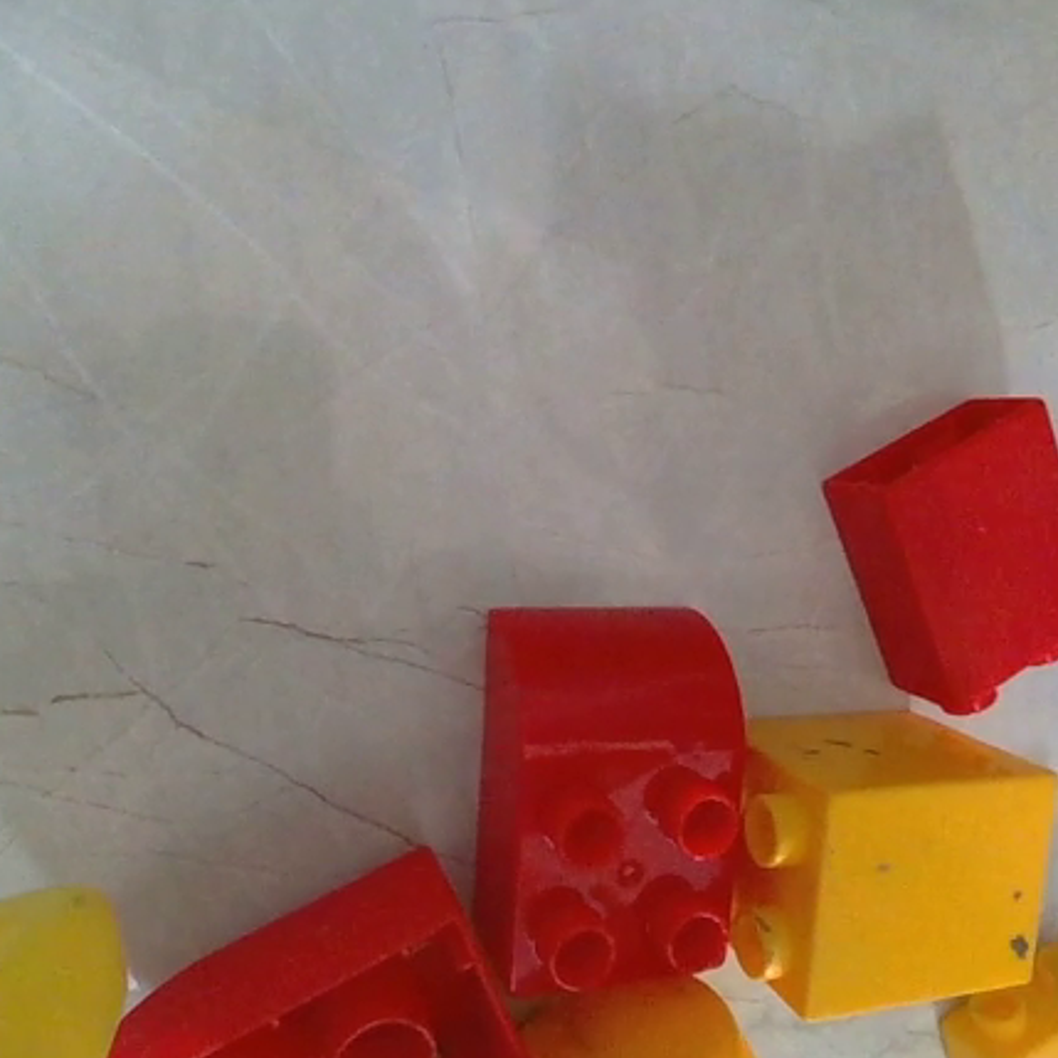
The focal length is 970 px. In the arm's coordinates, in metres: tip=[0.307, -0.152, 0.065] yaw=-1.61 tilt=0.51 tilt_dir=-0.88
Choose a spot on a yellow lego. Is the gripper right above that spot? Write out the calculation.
Yellow lego: at (891, 859)
Spot straight below the gripper: (495, 827)
Offset right in the picture ≈ 0.048 m
Offset up in the picture ≈ -0.006 m
Picture right, in the arm's axes = (cos(yaw), sin(yaw)) = (cos(-1.61), sin(-1.61)) = (-0.039, -0.999)
Picture up, in the arm's axes = (-sin(yaw), cos(yaw)) = (0.999, -0.039)
Move = offset right × picture right + offset up × picture up = 0.048 × (-0.039, -0.999) + (-0.006) × (0.999, -0.039) = (-0.008, -0.048) m
Target = tip + move = (0.307, -0.152) + (-0.008, -0.048) = (0.299, -0.200) m
Length of the move = √((-0.008)² + (-0.048)²) = 0.049 m
Lined up (within 0.02 m)? 0.049 ≥ 0.02, so no
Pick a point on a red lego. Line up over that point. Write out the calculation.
Red lego: at (607, 802)
Spot straight below the gripper: (495, 827)
Offset right in the picture ≈ 0.013 m
Offset up in the picture ≈ 0.004 m
Picture right, in the arm's axes = (cos(yaw), sin(yaw)) = (cos(-1.61), sin(-1.61)) = (-0.039, -0.999)
Picture up, in the arm's axes = (-sin(yaw), cos(yaw)) = (0.999, -0.039)
Move = offset right × picture right + offset up × picture up = 0.013 × (-0.039, -0.999) + 0.004 × (0.999, -0.039) = (0.003, -0.013) m
Target = tip + move = (0.307, -0.152) + (0.003, -0.013) = (0.310, -0.165) m
Length of the move = √(0.003² + (-0.013)²) = 0.013 m
Already lined up (within 0.02 m)? 0.013 < 0.02, so yes
